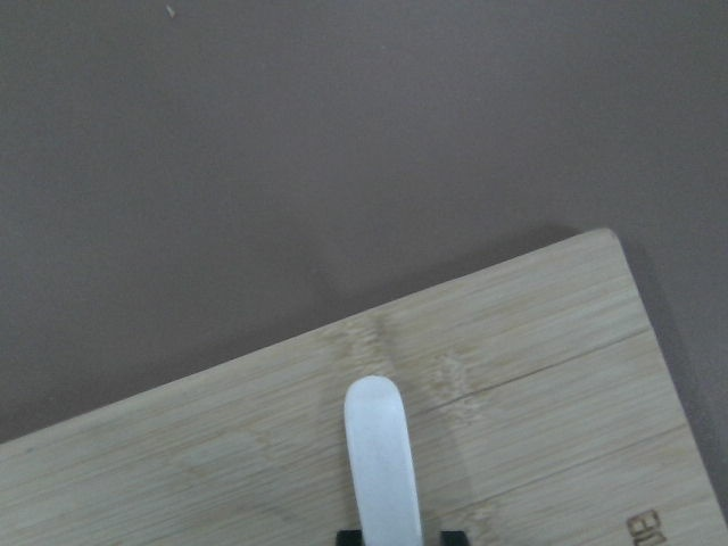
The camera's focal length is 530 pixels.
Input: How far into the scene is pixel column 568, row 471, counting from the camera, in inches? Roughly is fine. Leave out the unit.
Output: 6
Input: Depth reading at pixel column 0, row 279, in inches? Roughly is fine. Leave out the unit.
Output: 7
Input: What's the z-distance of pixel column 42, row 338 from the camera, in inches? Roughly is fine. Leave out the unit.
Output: 7
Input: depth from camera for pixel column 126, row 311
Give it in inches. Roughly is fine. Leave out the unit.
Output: 7
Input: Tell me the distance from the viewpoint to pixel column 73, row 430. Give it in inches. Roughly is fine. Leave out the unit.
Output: 6
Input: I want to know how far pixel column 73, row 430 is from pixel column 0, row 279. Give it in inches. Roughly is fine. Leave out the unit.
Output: 2
